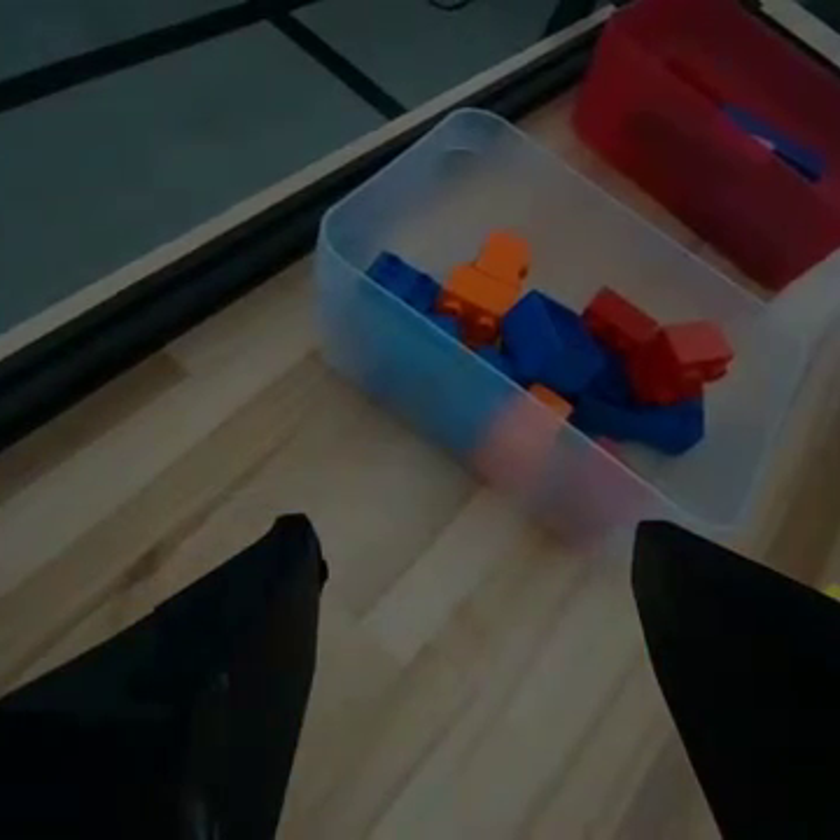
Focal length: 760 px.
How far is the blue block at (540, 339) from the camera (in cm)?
32.0
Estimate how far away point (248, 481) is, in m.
0.285
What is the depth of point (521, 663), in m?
0.282
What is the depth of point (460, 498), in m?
0.310
